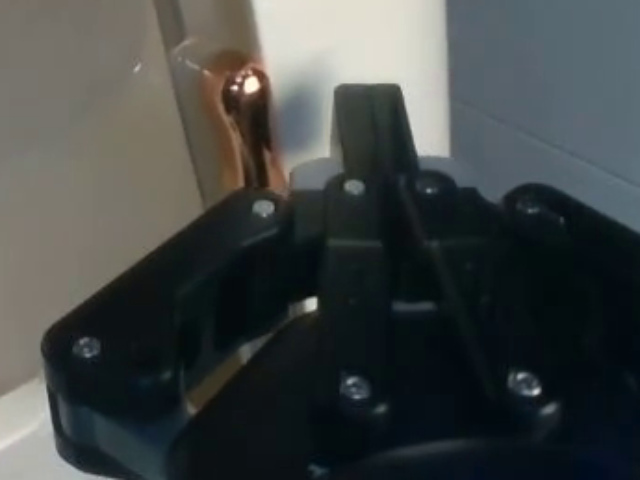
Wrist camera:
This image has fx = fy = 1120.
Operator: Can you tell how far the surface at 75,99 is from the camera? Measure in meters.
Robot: 0.538
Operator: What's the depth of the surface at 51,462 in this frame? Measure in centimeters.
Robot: 64.5
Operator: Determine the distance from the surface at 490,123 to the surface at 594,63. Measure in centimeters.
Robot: 11.1
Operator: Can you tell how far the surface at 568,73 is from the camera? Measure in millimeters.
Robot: 1019
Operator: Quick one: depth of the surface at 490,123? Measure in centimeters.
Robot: 108.0
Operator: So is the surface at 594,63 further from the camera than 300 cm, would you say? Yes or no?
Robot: no
